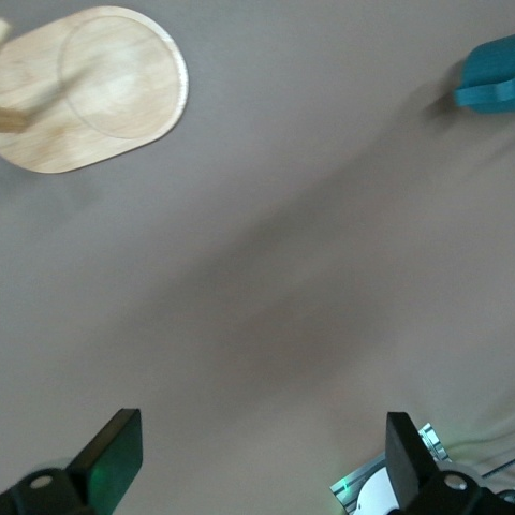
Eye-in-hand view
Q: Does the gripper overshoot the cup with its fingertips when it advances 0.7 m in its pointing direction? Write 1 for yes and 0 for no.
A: 1
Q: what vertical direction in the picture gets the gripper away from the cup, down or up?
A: Down.
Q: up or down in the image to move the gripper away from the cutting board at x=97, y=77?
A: Down.
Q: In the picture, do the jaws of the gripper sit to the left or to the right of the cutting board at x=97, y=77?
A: Right.
